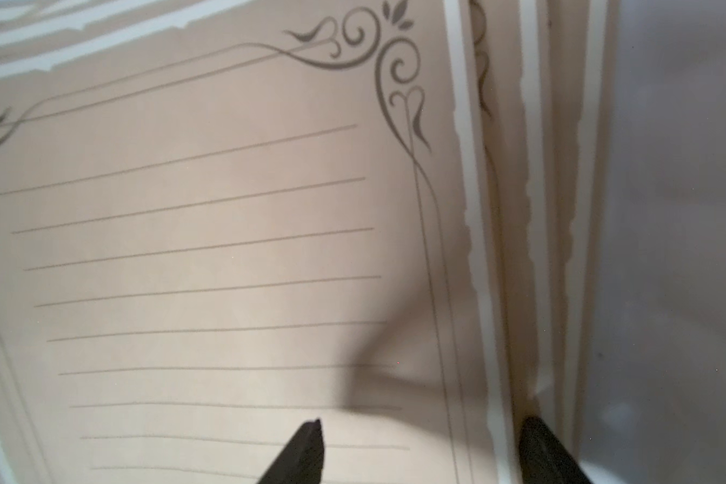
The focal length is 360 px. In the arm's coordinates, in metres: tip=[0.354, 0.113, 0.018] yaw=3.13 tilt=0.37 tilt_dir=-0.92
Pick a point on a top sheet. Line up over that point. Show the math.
Top sheet: at (222, 276)
Spot straight below the gripper: (415, 434)
Offset right in the image ~ -0.055 m
Offset up in the image ~ 0.036 m
Image right, in the arm's axes = (cos(yaw), sin(yaw)) = (cos(3.13), sin(3.13)) = (-1.000, 0.012)
Image up, in the arm's axes = (-sin(yaw), cos(yaw)) = (-0.012, -1.000)
Move = offset right * image right + offset up * image up = -0.055 * (-1.000, 0.012) + 0.036 * (-0.012, -1.000) = (0.055, -0.037) m
Target = tip + move = (0.354, 0.113) + (0.055, -0.037) = (0.409, 0.076) m
Distance to move = sqrt(0.055**2 + (-0.037)**2) = 0.066 m
Lined up before moving (within 0.02 m)? 0.066 >= 0.02, so no
